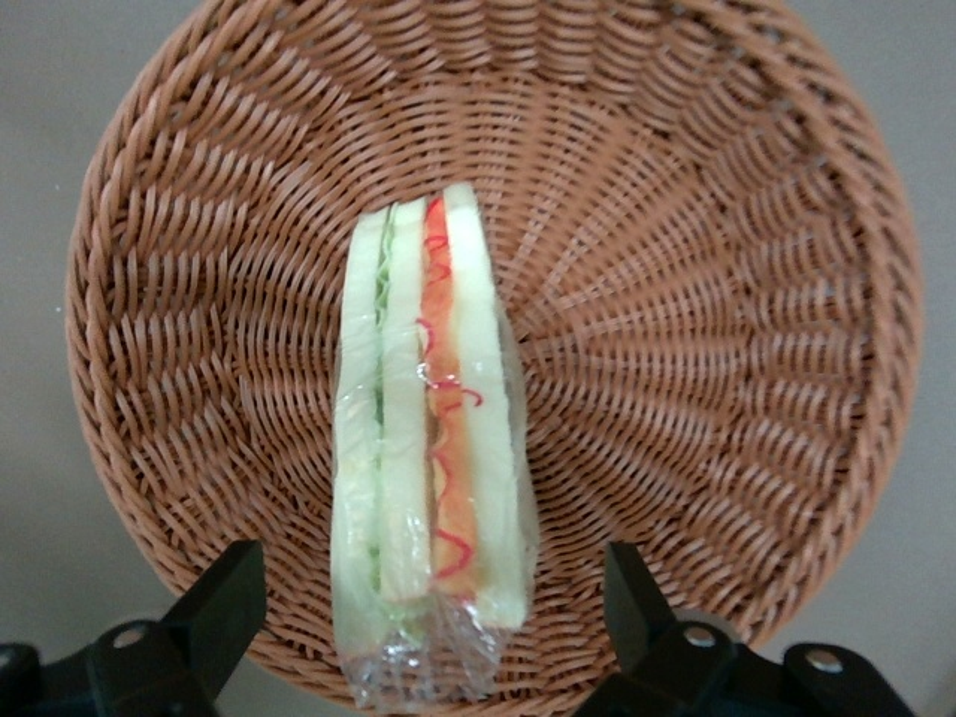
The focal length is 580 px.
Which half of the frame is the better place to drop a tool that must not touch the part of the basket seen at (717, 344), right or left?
left
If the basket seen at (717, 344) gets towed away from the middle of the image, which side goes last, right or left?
left
